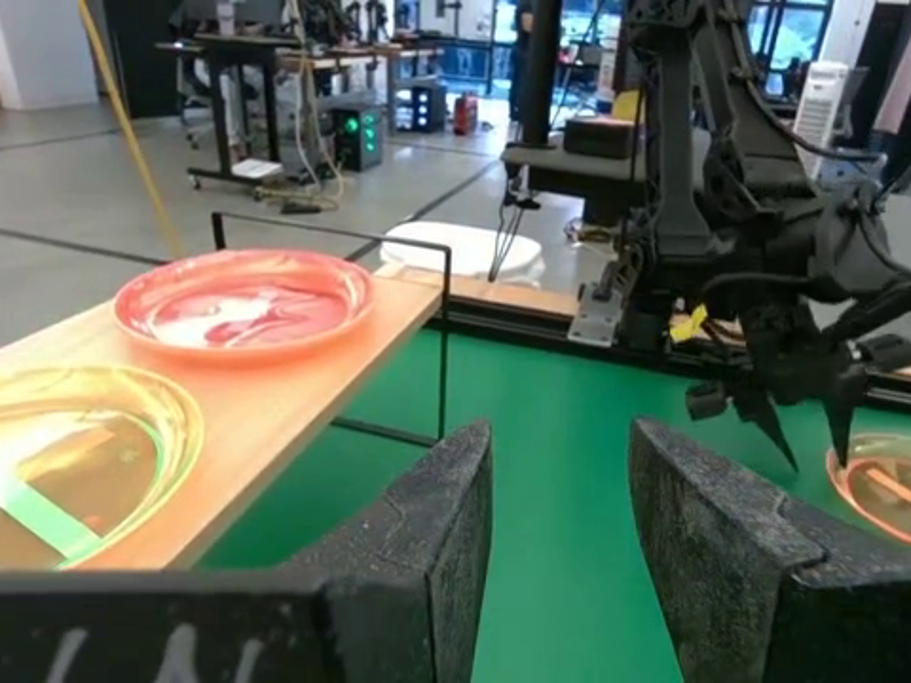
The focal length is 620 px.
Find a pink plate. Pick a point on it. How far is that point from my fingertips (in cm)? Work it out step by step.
Where the fingertips would meet: at (565, 454), depth ≈ 11.0 cm
Pink plate: at (230, 304), depth ≈ 39.5 cm
Forward = object depth - fingertip depth = 39.5 - 11.0 = 28.5 cm
Right of the fingertips ≈ -18.9 cm
Down from the fingertips ≈ -4.7 cm
Total distance = √(forward² + right² + down²) = √(28.5² + (-18.9)² + (-4.7)²) = 34.5 cm
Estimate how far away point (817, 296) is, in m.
0.440
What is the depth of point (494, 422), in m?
0.565
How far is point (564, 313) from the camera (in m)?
0.757
